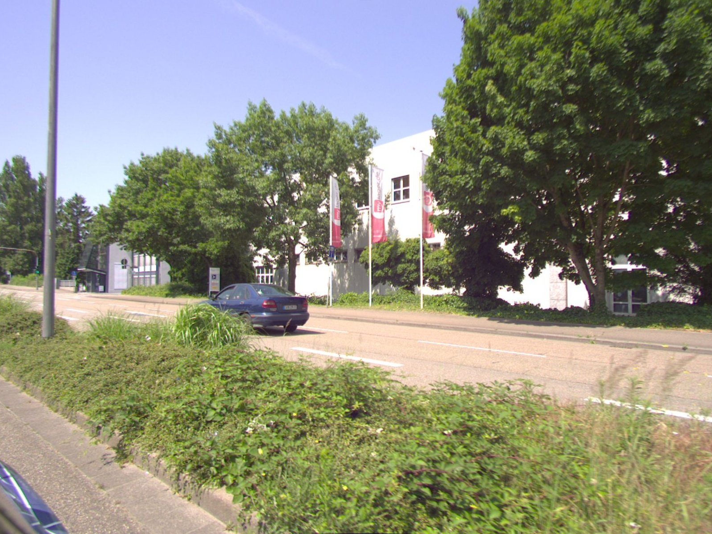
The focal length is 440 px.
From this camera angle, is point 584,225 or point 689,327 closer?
point 689,327

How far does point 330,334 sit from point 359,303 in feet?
39.2

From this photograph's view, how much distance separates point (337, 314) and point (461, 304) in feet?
32.4

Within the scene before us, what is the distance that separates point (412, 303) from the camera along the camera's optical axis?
72.6 ft

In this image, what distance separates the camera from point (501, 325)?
574 inches

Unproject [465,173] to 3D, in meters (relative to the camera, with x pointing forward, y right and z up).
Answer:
(14.65, 3.63, 3.02)

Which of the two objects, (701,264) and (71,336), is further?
(701,264)

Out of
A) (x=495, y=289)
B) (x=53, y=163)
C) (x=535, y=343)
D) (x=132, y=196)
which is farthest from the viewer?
(x=132, y=196)

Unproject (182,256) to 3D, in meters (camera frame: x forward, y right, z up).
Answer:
(49.79, -19.20, 1.11)

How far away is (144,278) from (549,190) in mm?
71263

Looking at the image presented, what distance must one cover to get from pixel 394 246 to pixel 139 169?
114ft

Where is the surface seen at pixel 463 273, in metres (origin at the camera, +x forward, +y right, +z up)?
(21.05, 5.13, -0.30)

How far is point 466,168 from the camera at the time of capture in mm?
13729

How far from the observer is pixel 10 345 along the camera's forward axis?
24.8 ft

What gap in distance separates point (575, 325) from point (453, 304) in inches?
259

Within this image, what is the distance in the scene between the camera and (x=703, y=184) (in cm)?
1166

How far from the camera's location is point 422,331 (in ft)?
45.1

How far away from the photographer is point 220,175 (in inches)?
1092

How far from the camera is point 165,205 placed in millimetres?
37010

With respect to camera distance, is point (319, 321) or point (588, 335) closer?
point (319, 321)

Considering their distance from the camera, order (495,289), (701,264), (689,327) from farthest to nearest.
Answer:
(495,289) → (701,264) → (689,327)

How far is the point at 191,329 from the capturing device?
42.5ft

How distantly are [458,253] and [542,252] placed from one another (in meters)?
4.38
